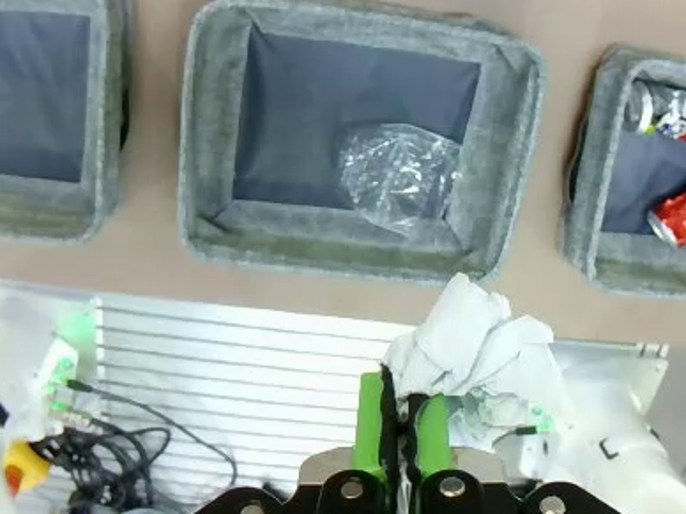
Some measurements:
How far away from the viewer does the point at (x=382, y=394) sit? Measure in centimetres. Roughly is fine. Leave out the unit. 14
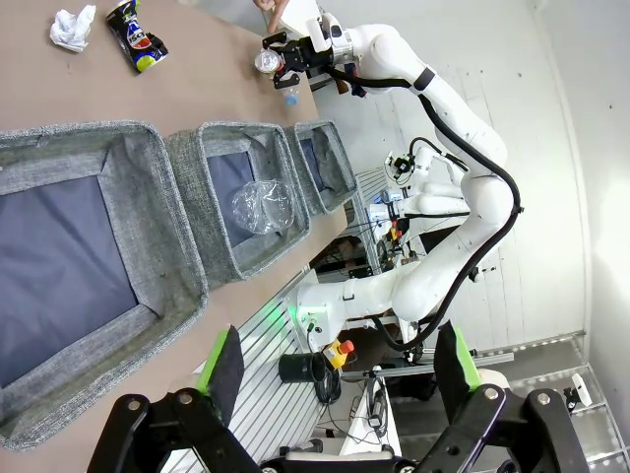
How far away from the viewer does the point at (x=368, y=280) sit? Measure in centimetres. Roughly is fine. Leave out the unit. 101
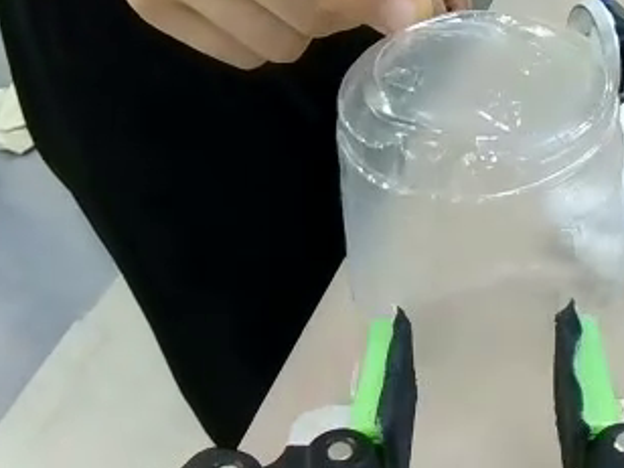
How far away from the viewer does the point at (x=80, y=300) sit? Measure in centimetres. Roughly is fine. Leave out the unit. 181
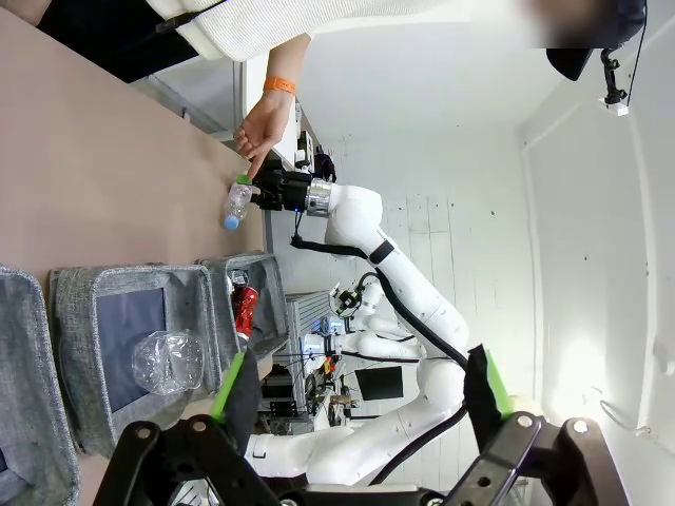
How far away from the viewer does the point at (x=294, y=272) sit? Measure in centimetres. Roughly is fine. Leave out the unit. 375
